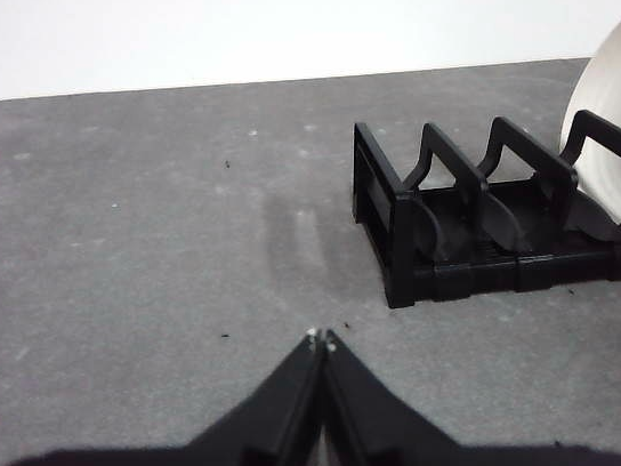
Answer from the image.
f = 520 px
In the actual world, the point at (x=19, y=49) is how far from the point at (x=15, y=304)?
19.4 inches
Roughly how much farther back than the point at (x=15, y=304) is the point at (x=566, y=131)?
3.3 inches
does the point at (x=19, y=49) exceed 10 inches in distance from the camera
Yes
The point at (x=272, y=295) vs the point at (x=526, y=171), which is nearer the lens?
The point at (x=272, y=295)
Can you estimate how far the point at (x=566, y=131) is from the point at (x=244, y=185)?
10.8 inches
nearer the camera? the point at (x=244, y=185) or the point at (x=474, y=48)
The point at (x=244, y=185)
